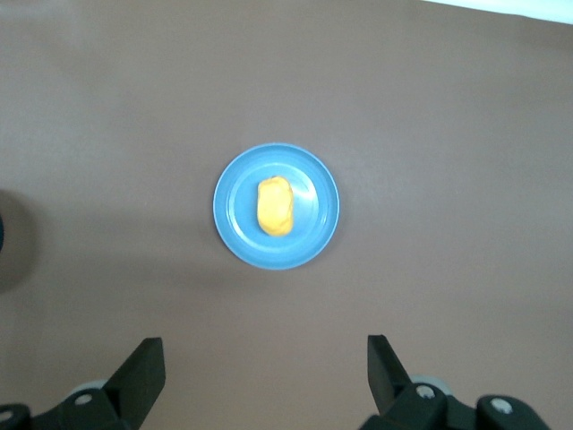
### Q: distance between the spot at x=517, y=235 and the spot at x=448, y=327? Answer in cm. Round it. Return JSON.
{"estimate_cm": 20}

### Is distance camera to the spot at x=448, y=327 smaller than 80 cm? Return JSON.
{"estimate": true}

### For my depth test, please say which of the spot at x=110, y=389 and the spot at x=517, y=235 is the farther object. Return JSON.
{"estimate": "spot at x=517, y=235"}

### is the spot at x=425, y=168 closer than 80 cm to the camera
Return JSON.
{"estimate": true}

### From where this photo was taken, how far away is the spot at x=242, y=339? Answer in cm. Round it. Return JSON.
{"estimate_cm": 57}

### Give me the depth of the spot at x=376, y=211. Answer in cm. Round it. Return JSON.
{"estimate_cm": 57}

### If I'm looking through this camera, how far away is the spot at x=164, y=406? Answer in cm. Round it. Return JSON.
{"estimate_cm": 57}

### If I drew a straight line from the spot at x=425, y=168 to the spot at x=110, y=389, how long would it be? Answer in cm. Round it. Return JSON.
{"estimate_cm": 56}

